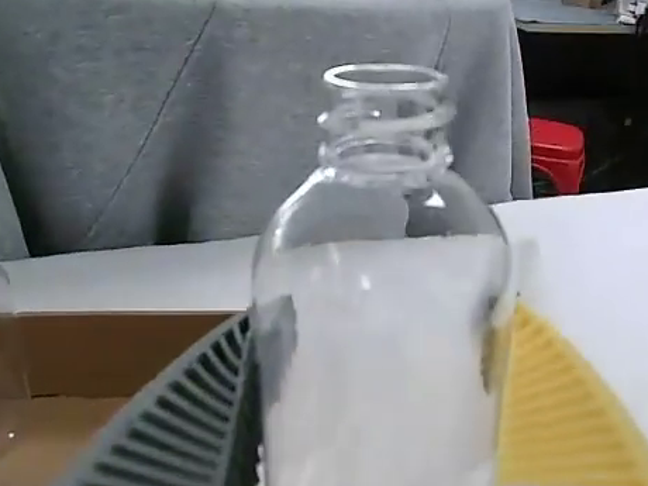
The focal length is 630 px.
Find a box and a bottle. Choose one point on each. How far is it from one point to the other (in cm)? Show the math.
Box: at (92, 361), depth ≈ 33.1 cm
Bottle: at (382, 261), depth ≈ 9.4 cm
Offset in the image plane ≈ 16.4 cm
Depth offset = 33.1 - 9.4 = 23.7 cm
Straight-line distance = √(offset in the image plane² + depth offset²) = √(16.4² + 23.7²) = 28.8 cm
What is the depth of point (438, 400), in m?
0.10
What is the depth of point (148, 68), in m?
0.45
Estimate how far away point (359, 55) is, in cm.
49.3
